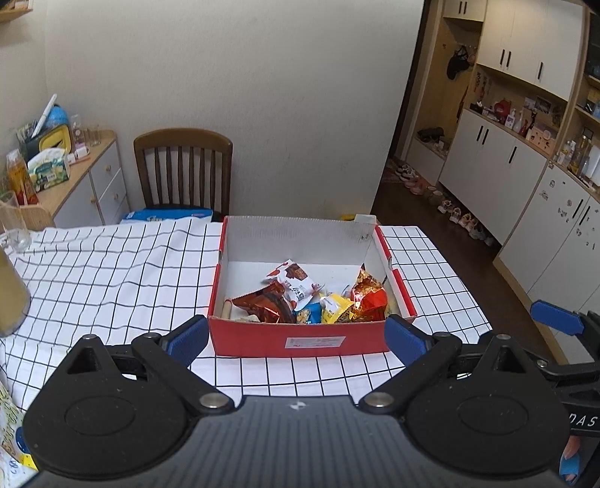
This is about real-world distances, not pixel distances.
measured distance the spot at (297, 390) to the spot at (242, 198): 107.4 cm
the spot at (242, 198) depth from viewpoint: 130.2 cm
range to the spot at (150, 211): 107.8 cm
